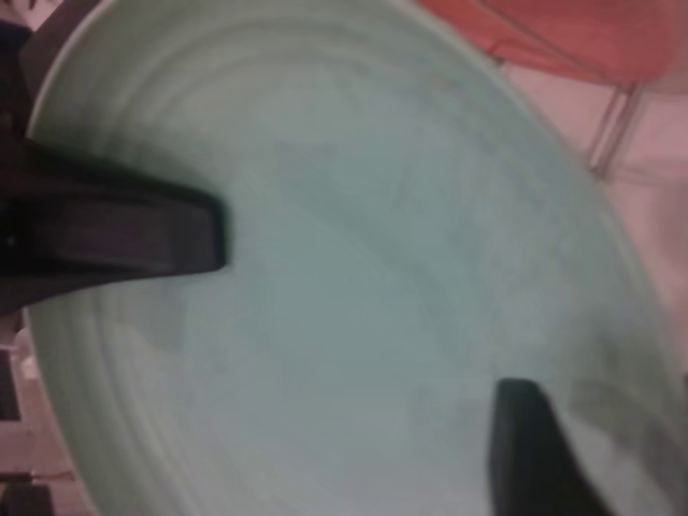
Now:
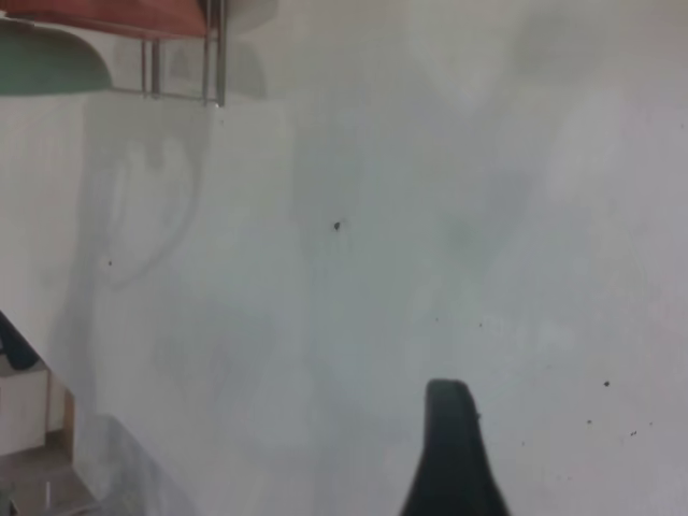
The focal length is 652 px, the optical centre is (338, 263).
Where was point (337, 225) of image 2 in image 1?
out of view
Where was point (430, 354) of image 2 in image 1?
out of view
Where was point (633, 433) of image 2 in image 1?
out of view
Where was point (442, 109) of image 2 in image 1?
out of view
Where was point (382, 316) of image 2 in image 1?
out of view
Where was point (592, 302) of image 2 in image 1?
out of view
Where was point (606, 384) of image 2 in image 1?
out of view
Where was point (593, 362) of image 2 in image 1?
out of view
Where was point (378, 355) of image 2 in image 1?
out of view
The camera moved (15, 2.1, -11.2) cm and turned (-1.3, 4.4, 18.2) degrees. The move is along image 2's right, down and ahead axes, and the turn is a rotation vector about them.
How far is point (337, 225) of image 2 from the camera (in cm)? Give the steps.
Match in image 1: out of view, so can't triangulate
Depth by eye ~ 33.6 cm
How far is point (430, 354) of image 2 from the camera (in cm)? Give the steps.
Match in image 1: out of view, so can't triangulate
Depth by eye ~ 29.8 cm
